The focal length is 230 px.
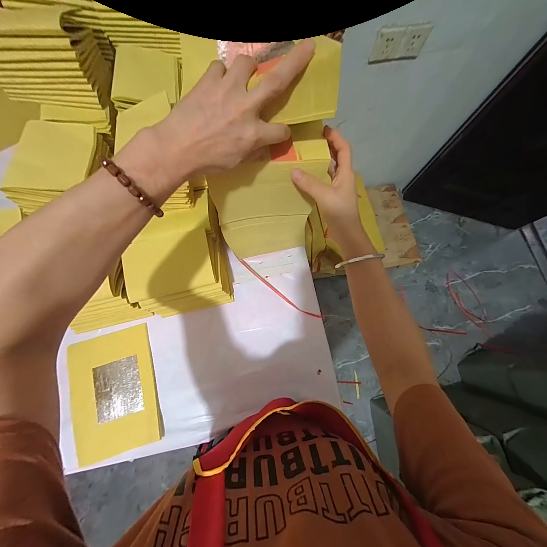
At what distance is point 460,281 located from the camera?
58.97 inches

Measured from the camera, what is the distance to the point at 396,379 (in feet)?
0.93

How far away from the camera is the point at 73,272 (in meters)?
0.17

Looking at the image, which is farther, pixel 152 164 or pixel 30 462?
pixel 152 164

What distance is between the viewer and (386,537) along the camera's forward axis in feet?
0.51

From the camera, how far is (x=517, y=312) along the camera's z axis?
150.4 cm

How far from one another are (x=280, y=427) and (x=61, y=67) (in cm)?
70.0

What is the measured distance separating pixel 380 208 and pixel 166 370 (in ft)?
5.00

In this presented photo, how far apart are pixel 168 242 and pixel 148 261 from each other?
5.4 centimetres

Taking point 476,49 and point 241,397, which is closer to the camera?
point 241,397

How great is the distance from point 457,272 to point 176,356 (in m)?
1.75

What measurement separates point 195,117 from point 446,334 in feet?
5.75

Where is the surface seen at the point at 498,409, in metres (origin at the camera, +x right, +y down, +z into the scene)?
(1.028, 0.620, 1.053)

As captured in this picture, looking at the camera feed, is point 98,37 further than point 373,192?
No

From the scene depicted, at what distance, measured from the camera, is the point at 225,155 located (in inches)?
8.46

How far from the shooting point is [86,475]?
1.20 meters

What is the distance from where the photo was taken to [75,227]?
16.9cm

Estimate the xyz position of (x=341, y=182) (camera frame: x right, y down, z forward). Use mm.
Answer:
(83, -113, 284)

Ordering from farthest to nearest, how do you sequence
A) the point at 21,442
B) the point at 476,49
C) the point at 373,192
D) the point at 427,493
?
the point at 373,192 > the point at 476,49 > the point at 427,493 > the point at 21,442

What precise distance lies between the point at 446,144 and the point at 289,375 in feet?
4.93

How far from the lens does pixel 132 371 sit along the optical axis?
0.47 metres

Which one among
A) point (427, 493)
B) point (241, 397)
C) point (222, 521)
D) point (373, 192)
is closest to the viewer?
point (222, 521)

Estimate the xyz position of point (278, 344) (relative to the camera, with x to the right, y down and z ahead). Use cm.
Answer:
(1.1, 15.2, 49.2)
